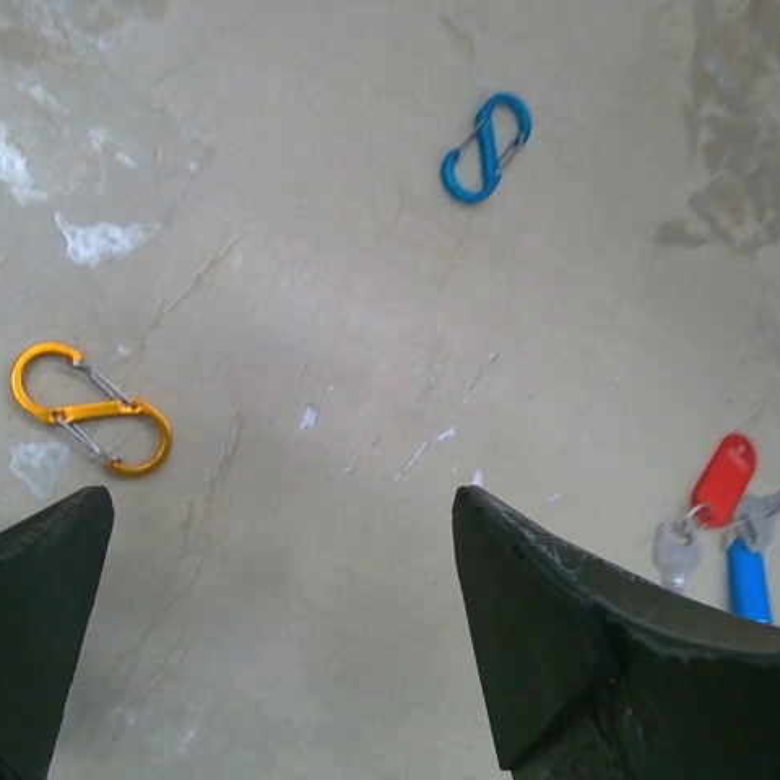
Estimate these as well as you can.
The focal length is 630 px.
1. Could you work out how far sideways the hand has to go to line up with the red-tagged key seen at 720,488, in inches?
7.4 inches right.
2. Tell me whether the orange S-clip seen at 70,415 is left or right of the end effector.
Left for the orange S-clip seen at 70,415.
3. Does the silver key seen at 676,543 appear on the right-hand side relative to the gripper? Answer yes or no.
yes
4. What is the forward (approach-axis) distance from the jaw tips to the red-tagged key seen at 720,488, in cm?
Estimated 7.4 centimeters.
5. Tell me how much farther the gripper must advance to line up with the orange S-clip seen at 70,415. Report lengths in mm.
That'd be 39 millimeters.
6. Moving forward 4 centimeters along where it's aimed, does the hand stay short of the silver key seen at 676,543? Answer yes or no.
yes
